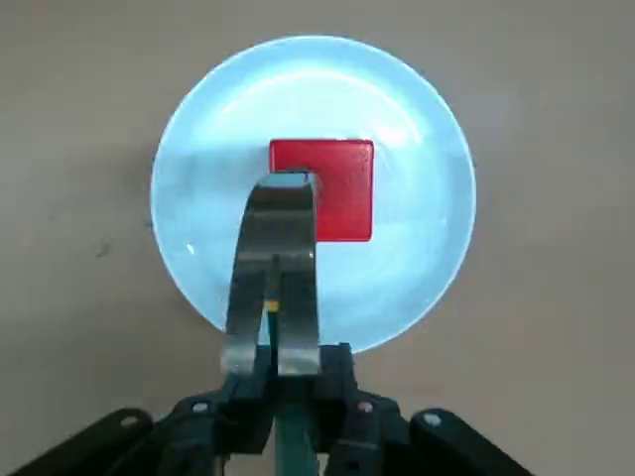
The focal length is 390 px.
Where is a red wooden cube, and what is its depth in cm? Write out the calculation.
Pixel: (342, 193)
Opposite edges: (321, 139), (321, 241)
Span in the image = 241 - 139 = 102 px
Physical span: about 4.9 cm
Depth = focal length * physical span / span in the image = 390 * 4.9 / 102 = 18.7 cm
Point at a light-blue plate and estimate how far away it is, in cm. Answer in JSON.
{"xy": [423, 207], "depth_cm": 23.5}
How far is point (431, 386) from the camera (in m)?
0.27
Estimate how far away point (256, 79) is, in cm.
21.6
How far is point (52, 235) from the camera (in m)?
0.24
